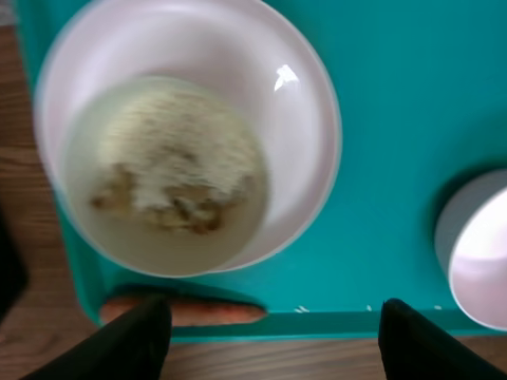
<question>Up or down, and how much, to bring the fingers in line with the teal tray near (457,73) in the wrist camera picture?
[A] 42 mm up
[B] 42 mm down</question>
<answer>A</answer>
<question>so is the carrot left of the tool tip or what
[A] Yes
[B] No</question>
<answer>A</answer>
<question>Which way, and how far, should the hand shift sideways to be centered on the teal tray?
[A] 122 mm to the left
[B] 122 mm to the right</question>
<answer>B</answer>
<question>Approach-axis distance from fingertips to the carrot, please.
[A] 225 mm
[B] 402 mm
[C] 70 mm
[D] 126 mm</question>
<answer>D</answer>
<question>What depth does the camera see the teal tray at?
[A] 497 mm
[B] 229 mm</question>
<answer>B</answer>
